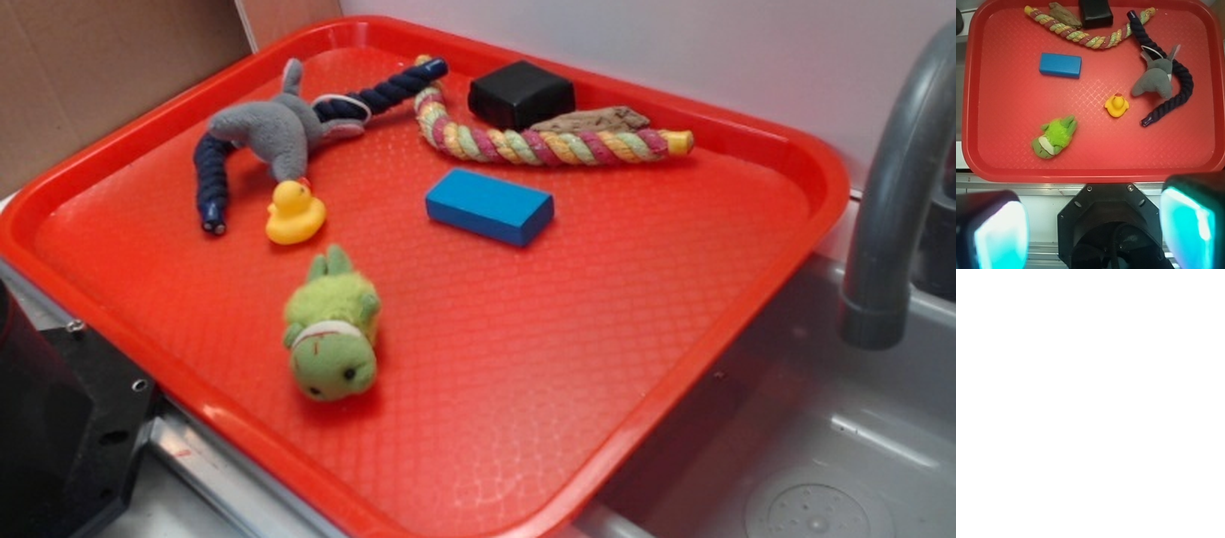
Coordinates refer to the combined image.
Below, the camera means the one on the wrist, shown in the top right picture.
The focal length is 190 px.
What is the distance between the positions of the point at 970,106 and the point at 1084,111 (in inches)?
6.69

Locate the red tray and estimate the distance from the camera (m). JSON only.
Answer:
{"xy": [1004, 157], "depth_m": 0.277}

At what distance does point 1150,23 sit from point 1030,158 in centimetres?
28.9

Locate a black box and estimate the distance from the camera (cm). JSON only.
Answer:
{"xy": [1095, 13], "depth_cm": 27.5}

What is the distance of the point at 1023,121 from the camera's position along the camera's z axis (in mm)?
282

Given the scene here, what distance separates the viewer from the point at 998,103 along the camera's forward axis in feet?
0.927

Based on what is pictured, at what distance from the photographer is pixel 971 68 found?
10.76 inches

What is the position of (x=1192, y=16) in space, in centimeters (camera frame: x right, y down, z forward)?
(17.4, -20.2, 29.6)

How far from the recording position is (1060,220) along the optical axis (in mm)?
248

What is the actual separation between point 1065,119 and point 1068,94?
0.164 ft

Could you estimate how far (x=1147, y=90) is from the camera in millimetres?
259

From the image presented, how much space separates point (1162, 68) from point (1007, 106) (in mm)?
236

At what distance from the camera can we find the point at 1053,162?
27.8cm

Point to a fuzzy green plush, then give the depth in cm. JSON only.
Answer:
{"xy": [1055, 138], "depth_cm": 24.9}

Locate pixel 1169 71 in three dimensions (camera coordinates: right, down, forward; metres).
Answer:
(0.113, -0.090, 0.258)

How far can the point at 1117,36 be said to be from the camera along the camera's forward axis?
0.277 m

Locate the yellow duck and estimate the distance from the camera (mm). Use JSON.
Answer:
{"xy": [1116, 106], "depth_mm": 264}

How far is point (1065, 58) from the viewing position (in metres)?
0.275

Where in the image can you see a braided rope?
(1089, 36)

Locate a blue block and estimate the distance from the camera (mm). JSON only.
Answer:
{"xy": [1061, 65], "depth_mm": 274}
